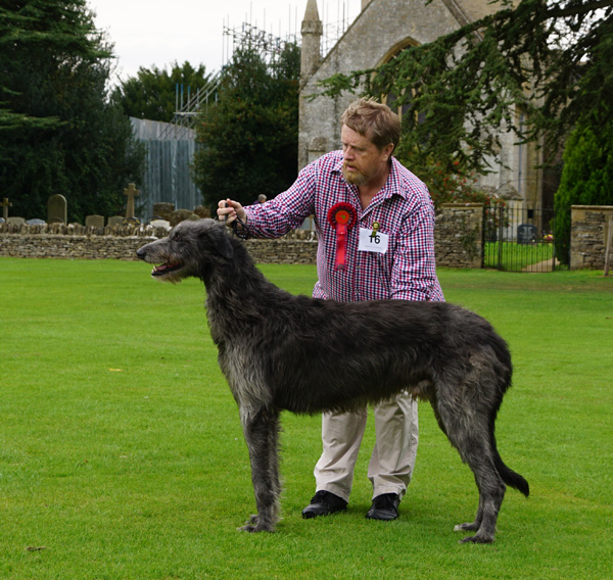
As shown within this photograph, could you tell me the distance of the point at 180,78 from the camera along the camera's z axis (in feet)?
234

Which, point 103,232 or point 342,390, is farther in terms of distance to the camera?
point 103,232

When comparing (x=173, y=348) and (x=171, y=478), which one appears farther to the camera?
(x=173, y=348)

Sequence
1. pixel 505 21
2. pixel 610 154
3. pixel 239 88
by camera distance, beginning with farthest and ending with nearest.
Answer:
pixel 239 88 → pixel 610 154 → pixel 505 21

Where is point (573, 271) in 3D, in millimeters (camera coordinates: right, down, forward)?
(7841, -555, 25312)

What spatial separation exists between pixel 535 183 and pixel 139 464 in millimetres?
41316

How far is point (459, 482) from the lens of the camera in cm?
581

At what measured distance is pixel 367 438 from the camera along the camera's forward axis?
702cm

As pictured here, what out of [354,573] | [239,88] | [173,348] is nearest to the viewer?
[354,573]

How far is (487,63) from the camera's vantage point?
18.9m

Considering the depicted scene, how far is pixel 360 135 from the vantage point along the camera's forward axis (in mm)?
4887

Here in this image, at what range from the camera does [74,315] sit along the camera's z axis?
14.3 meters

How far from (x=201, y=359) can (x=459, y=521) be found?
585cm

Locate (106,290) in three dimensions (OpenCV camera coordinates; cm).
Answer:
(-431, 1, 1862)

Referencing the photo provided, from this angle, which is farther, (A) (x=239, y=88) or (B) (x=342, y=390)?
(A) (x=239, y=88)

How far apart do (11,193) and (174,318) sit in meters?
28.9

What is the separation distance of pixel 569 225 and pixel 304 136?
2048 centimetres

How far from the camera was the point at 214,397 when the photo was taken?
27.3 ft

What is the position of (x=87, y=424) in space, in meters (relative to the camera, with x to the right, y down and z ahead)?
(-1.81, 1.11, 7.11)

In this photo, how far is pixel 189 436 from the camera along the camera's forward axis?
686 centimetres

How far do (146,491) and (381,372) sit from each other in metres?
1.80

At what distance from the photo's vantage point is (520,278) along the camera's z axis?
76.2 feet

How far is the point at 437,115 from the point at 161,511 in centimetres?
1539
